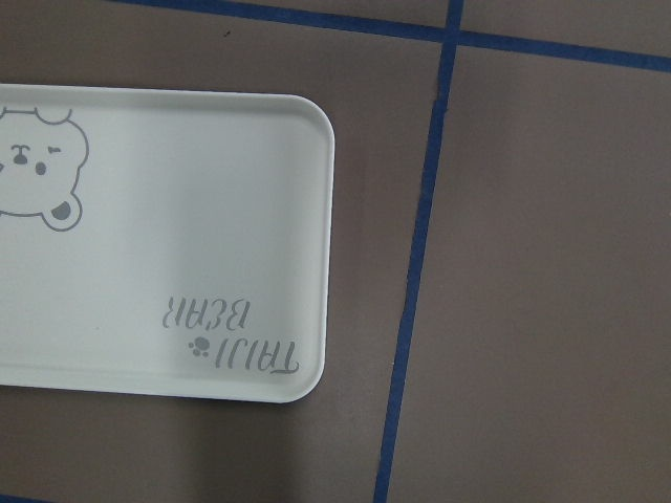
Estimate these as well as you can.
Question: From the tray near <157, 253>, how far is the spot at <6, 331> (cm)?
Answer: ~13.4 cm

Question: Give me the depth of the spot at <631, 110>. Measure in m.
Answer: ~0.344 m

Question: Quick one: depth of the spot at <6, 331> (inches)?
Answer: ~14.6 in

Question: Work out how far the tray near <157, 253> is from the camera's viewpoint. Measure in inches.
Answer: ~14.3 in

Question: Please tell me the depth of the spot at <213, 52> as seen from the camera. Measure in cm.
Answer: ~34.9 cm

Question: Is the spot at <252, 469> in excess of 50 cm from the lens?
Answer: no

